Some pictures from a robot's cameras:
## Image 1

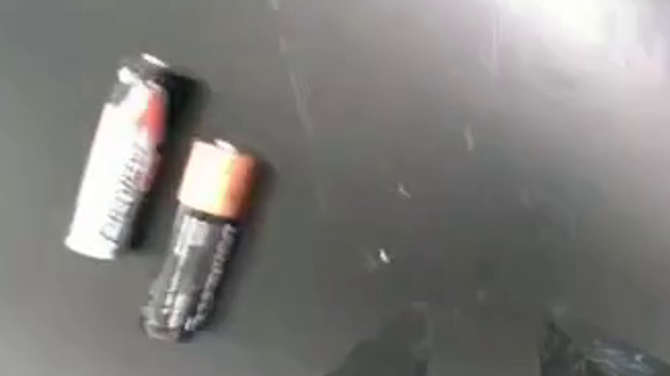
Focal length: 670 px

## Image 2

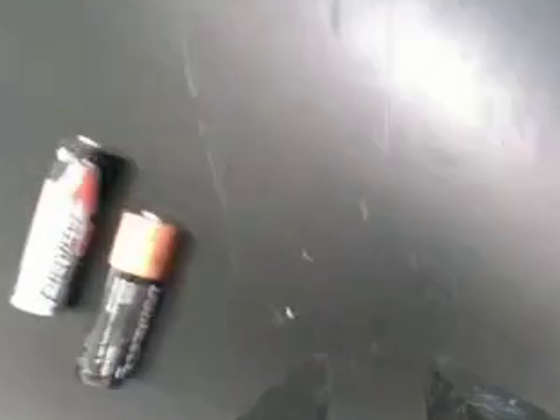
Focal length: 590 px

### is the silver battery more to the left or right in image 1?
Left

